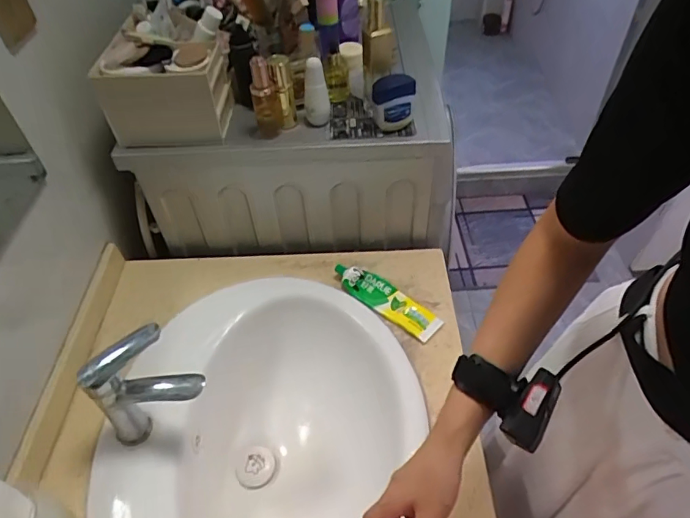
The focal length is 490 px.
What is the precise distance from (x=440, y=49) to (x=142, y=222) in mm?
1054

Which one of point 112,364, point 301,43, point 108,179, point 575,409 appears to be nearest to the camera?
point 575,409

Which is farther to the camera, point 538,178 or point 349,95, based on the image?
point 538,178

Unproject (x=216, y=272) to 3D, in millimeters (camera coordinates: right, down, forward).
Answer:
(-247, 26, 938)

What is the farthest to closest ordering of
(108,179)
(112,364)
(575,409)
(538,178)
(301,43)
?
(538,178) → (108,179) → (301,43) → (112,364) → (575,409)

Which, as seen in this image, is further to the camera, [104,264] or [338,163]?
[104,264]

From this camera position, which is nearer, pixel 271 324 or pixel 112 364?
pixel 112 364

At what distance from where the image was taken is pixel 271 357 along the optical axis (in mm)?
866

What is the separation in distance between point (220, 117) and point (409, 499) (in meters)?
0.651

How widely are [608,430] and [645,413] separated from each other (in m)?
0.048

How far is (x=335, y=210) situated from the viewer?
892 mm

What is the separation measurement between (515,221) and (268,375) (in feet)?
4.738

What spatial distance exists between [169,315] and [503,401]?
66.0 cm

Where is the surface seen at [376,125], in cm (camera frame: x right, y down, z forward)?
(5.3, -22.3, 82.2)

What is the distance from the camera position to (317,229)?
92.6 centimetres

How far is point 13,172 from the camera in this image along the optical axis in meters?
0.887

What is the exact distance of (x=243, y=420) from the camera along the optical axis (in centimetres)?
83.7

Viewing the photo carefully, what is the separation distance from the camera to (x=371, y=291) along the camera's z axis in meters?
0.860

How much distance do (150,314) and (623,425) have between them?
0.761 metres

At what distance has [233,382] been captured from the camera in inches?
33.07

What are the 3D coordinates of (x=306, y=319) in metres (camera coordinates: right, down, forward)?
(-0.070, 0.108, 0.880)

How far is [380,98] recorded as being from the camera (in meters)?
0.769

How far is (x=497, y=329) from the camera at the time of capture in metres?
0.450
